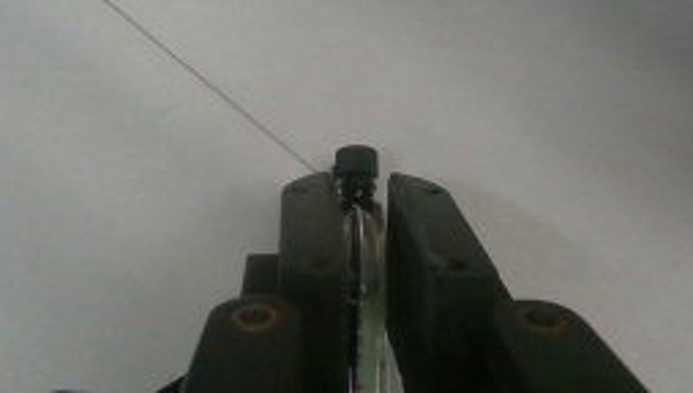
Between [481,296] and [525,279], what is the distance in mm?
46

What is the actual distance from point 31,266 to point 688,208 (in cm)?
12.9

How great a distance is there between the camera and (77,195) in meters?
0.12

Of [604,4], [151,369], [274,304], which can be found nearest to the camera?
[274,304]

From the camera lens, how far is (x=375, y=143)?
121 millimetres

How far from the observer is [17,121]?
0.388 ft

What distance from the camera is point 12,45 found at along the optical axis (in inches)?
4.81

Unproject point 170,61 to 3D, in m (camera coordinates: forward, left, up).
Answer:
(0.123, 0.037, 0.029)

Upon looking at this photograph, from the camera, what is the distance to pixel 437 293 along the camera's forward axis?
0.239 ft

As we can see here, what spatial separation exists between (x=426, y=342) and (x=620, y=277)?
6.0 cm

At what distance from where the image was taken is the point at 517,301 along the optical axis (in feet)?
0.24

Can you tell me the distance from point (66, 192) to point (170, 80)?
31mm

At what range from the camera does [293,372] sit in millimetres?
61

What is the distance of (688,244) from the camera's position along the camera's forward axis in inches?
4.70

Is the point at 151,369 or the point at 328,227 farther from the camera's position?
the point at 151,369

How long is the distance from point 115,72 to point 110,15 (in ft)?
0.04

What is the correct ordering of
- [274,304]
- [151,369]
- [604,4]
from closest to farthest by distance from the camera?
[274,304], [151,369], [604,4]

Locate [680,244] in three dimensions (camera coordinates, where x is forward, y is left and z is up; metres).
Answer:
(0.119, -0.065, -0.009)

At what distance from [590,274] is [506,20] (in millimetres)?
56

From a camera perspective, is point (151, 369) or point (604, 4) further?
point (604, 4)

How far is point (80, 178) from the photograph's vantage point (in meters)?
0.12

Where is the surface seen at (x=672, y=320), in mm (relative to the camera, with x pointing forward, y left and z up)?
(116, -61, -23)

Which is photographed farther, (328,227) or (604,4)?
(604,4)
